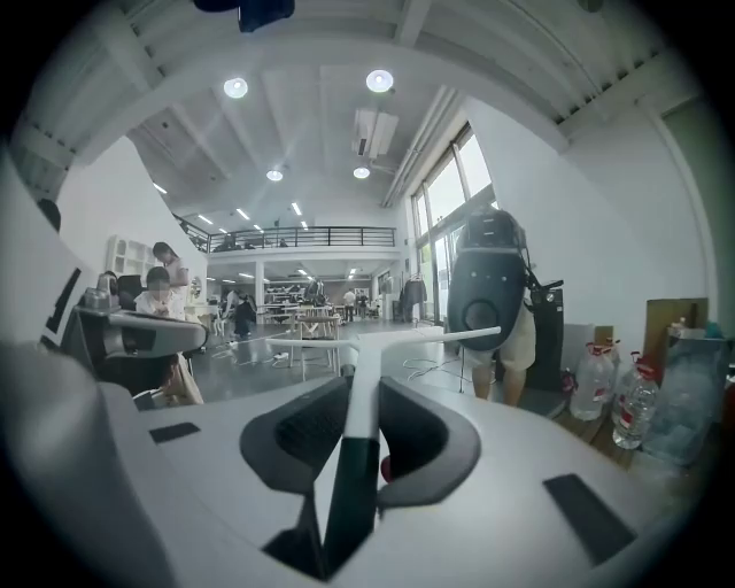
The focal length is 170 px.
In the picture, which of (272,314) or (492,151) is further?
(272,314)

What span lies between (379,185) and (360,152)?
7.038ft

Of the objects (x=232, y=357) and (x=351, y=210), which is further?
(x=351, y=210)

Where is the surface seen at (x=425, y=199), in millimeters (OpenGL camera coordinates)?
(1524, 2528, -4250)

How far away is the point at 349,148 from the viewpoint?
162.70 inches

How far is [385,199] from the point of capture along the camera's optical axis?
18.066ft

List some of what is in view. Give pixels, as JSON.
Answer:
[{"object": "white squeegee", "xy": [365, 343]}]

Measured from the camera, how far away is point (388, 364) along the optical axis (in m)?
2.016

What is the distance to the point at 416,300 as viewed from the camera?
450.0cm

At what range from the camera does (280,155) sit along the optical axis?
410.9 cm

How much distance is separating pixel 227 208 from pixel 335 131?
537.2 centimetres

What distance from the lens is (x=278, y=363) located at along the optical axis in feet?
6.736

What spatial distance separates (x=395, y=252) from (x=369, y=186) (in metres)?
2.534

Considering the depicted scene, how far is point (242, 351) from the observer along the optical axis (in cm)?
245.2

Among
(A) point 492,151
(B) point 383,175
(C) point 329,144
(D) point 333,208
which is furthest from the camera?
(D) point 333,208

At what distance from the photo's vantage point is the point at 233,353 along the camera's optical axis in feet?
7.759

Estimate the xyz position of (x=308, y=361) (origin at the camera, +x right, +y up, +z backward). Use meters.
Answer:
(-0.796, -0.897, -2.156)

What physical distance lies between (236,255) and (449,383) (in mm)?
7192
